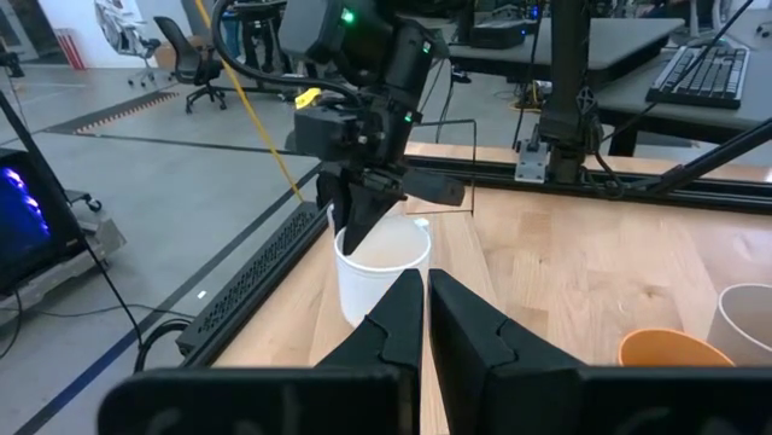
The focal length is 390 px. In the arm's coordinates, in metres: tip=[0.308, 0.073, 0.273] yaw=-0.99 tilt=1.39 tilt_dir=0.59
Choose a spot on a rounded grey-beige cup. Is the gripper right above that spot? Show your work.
Rounded grey-beige cup: pixel (741, 342)
Spot straight below the gripper: below the picture
Gap right in the picture ≈ 0.251 m
Gap up in the picture ≈ 0.127 m
Picture right, in the arm's axes = (cos(yaw), sin(yaw)) = (cos(-0.99), sin(-0.99)) = (0.549, -0.836)
Picture up, in the arm's axes = (-sin(yaw), cos(yaw)) = (0.836, 0.549)
Move = gap right * picture right + gap up * picture up = 0.251 * (0.549, -0.836) + 0.127 * (0.836, 0.549) = (0.244, -0.140) m
Goal = tip + move = (0.308, 0.073) + (0.244, -0.140) = (0.552, -0.067) m
Length of the move = sqrt(0.244^2 + (-0.140)^2) = 0.281 m
Lined up (within 0.02 m)? 0.281 >= 0.02, so no
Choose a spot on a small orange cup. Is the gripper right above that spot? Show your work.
Small orange cup: pixel (653, 348)
Spot straight below the gripper: below the picture
Gap right in the picture ≈ 0.193 m
Gap up in the picture ≈ 0.137 m
Picture right, in the arm's axes = (cos(yaw), sin(yaw)) = (cos(-0.99), sin(-0.99)) = (0.549, -0.836)
Picture up, in the arm's axes = (-sin(yaw), cos(yaw)) = (0.836, 0.549)
Move = gap right * picture right + gap up * picture up = 0.193 * (0.549, -0.836) + 0.137 * (0.836, 0.549) = (0.220, -0.086) m
Goal = tip + move = (0.308, 0.073) + (0.220, -0.086) = (0.528, -0.013) m
Length of the move = sqrt(0.220^2 + (-0.086)^2) = 0.236 m
Lined up (within 0.02 m)? 0.236 >= 0.02, so no
